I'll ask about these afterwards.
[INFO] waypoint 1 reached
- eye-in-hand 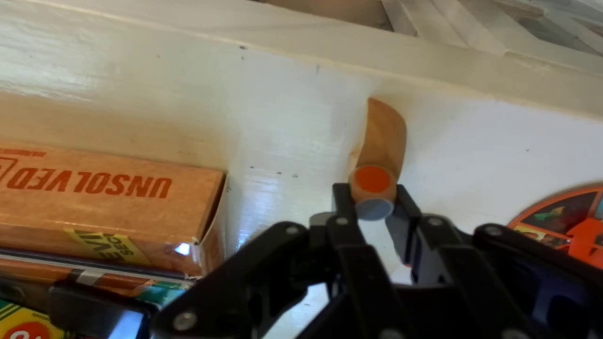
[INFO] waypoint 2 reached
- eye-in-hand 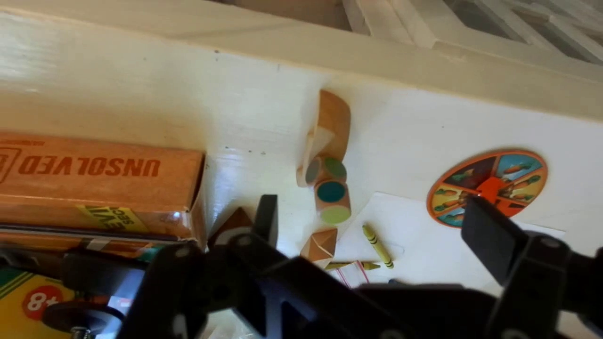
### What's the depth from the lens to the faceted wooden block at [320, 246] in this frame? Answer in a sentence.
I'd say 30.2 cm.

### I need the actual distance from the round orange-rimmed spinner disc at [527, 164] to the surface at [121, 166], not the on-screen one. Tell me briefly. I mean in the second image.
Around 28.2 cm, point to point.

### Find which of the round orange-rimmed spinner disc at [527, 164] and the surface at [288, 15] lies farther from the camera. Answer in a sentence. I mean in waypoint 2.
The surface at [288, 15] is further.

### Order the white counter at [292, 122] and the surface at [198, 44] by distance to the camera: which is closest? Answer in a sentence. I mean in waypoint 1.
The surface at [198, 44] sits closer.

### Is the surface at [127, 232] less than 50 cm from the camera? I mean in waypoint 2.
Yes.

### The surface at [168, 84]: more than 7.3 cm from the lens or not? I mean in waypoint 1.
Yes.

